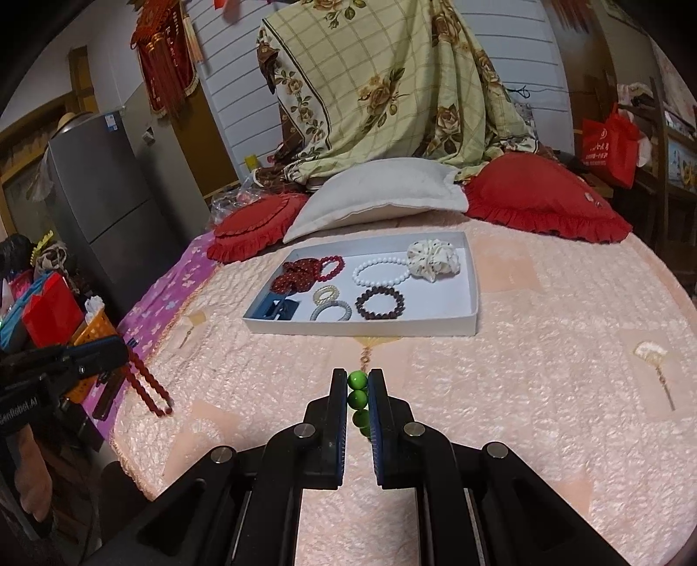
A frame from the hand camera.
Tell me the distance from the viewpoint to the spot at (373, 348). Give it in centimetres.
32.0
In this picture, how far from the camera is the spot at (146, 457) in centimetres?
25.8
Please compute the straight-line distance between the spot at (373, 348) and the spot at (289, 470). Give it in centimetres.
26.3
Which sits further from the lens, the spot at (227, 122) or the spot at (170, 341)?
spot at (227, 122)
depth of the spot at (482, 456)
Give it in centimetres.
6.4
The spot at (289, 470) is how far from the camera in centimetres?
6.1
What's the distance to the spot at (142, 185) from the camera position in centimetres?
110.2
